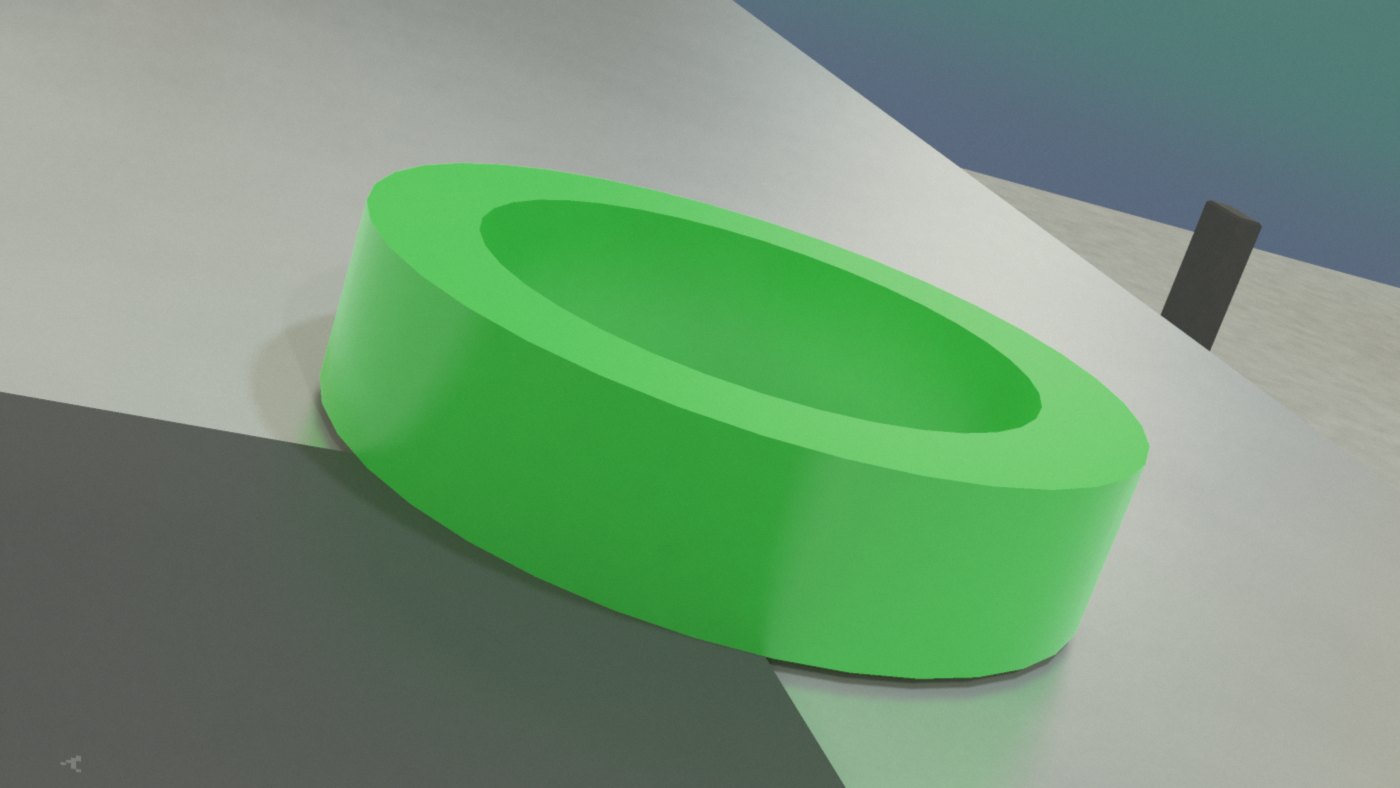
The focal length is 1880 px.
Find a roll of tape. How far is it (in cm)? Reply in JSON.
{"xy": [712, 459], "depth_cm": 19.5}
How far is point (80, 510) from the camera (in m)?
0.185
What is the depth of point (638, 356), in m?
0.206
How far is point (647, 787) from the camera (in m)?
0.169
